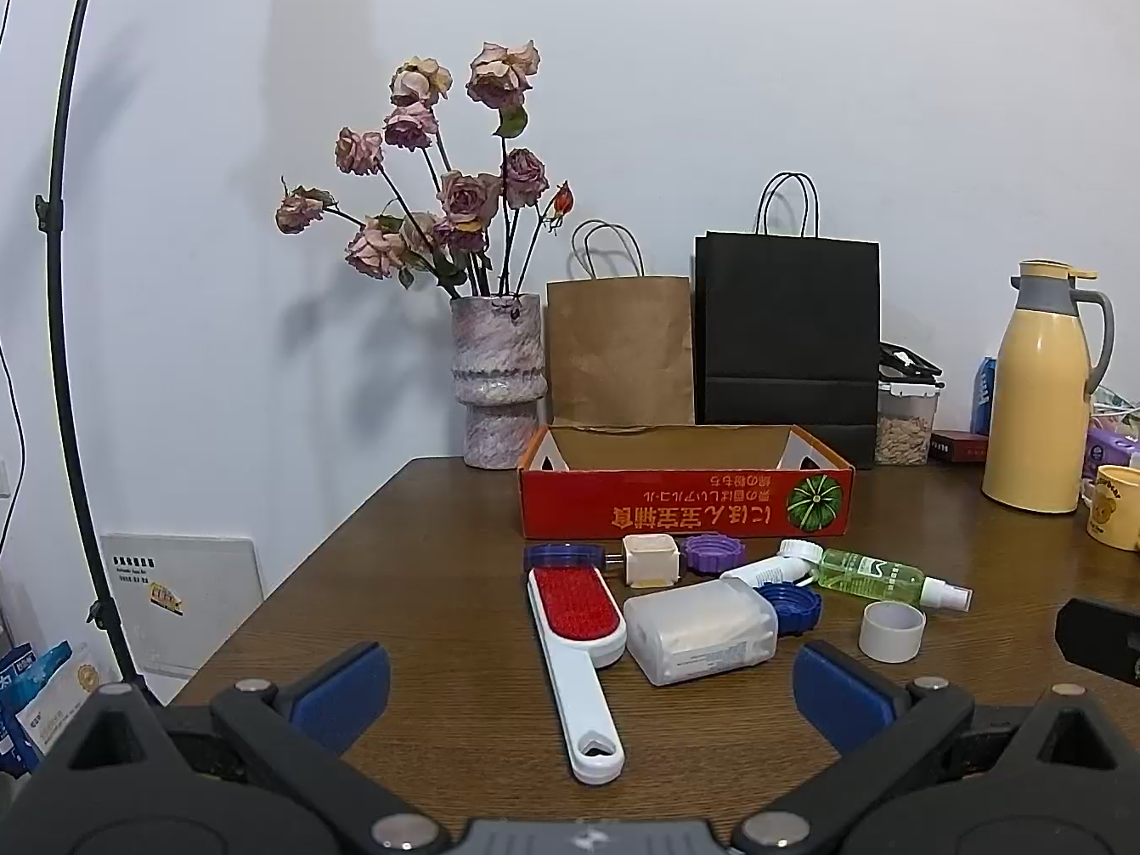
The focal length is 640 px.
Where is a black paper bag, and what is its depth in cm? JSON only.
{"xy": [787, 312], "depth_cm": 81.2}
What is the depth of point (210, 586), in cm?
106.1
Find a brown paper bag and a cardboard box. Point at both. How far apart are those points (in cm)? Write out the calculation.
Brown paper bag: at (617, 338), depth ≈ 87.3 cm
Cardboard box: at (740, 480), depth ≈ 59.2 cm
Gap across the image ≈ 22.9 cm
Depth gap = 87.3 - 59.2 = 28.1 cm
Distance = √(gap across the image² + depth gap²) = √(22.9² + 28.1²) = 36.2 cm
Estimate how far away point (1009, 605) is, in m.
0.444
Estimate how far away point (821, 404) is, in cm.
83.8
